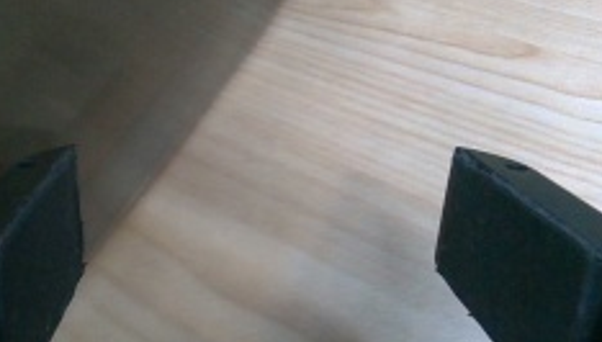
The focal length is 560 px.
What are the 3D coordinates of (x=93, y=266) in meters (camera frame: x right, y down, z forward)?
(-0.052, 0.024, 0.135)

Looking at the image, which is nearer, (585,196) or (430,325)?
(430,325)

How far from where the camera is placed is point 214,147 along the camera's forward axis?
0.515ft

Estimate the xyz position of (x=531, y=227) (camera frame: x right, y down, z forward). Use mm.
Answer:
(32, 8, 85)

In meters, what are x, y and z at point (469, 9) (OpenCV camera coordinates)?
(0.054, -0.053, 0.194)

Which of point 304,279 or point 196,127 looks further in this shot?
point 196,127

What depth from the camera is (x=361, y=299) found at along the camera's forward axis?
0.447ft

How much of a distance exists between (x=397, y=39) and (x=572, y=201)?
10.7 cm

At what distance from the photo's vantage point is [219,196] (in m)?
0.148

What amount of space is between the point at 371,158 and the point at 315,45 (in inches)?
1.80

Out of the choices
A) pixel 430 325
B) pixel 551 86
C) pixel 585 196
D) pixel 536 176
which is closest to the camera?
pixel 536 176

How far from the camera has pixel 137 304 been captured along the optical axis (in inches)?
5.13

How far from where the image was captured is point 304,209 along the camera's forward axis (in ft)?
0.487

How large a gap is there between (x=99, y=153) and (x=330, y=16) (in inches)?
3.49

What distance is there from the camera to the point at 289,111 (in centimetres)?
16.6

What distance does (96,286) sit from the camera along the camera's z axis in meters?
0.132

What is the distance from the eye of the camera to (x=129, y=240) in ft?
0.457

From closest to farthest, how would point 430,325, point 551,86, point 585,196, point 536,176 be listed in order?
point 536,176 → point 430,325 → point 585,196 → point 551,86

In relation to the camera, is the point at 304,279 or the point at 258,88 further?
the point at 258,88

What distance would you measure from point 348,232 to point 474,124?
51 millimetres

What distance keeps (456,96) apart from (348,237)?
0.190 feet

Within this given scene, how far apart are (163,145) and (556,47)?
0.408 ft

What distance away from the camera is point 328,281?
138mm
